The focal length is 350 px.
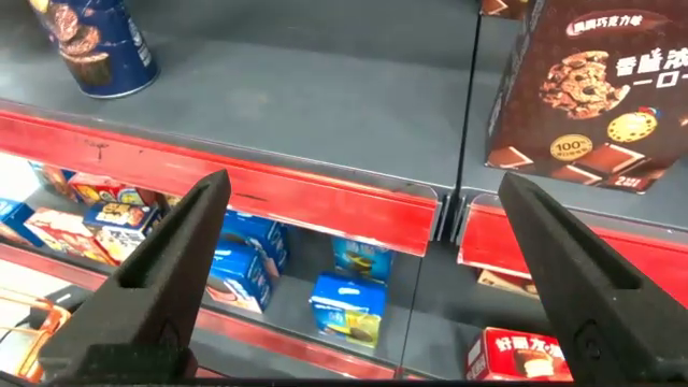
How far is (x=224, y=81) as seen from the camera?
1.005 ft

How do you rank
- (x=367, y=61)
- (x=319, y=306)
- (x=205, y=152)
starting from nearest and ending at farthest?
(x=205, y=152), (x=367, y=61), (x=319, y=306)

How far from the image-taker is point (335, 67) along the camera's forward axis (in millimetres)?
311

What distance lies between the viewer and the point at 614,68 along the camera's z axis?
158mm

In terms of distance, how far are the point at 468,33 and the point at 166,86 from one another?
0.926 feet

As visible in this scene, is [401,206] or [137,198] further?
[137,198]

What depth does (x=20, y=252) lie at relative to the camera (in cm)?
68.5

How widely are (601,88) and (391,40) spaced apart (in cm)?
20.9

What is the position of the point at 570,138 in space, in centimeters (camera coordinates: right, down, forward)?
(12.4, -3.0, 19.0)

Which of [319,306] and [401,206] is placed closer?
[401,206]

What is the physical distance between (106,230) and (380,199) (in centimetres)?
48.1

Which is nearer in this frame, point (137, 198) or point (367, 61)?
point (367, 61)

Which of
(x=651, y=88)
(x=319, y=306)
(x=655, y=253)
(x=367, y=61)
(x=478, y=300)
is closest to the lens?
(x=651, y=88)

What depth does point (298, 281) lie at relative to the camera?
59.3 cm

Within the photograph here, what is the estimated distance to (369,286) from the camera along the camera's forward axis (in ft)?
1.523

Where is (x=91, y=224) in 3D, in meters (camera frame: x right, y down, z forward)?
(-0.374, 0.047, 0.522)

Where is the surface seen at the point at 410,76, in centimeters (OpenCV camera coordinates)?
(5.7, -9.7, 29.5)

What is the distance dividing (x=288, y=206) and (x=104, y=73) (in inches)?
7.39

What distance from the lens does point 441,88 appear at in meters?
0.282

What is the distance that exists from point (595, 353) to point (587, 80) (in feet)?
0.457

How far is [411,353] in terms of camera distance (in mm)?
530

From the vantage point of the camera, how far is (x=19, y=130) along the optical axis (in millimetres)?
296

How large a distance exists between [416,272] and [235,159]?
444mm
